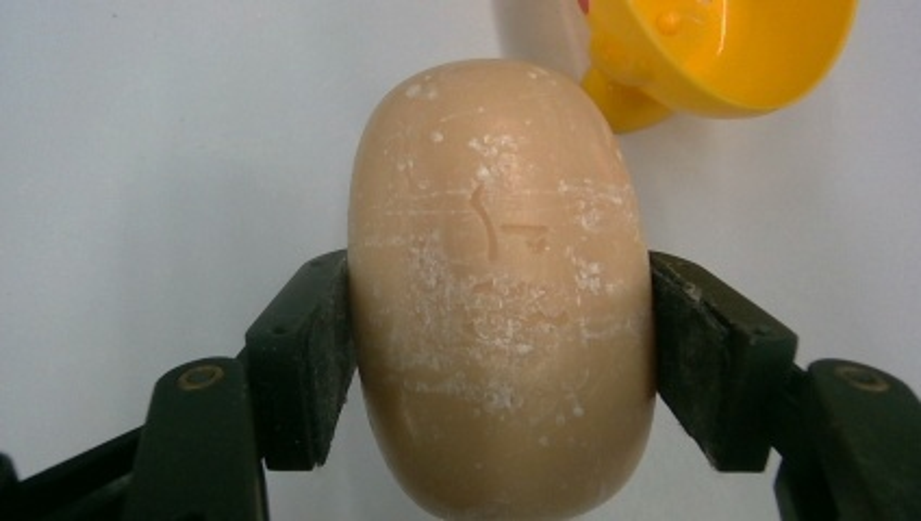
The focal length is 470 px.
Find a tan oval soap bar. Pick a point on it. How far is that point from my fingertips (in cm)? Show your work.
Where the fingertips would meet: pixel (497, 287), depth ≈ 11.2 cm
Tan oval soap bar: pixel (500, 261), depth ≈ 7.3 cm
Forward = object depth - fingertip depth = 7.3 - 11.2 = -3.9 cm
Right of the fingertips ≈ -0.2 cm
Down from the fingertips ≈ -0.6 cm
Distance = √(forward² + right² + down²) = √((-3.9)² + (-0.2)² + (-0.6)²) = 4.0 cm
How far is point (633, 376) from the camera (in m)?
0.080
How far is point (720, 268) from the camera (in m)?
0.157
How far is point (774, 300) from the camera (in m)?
0.156
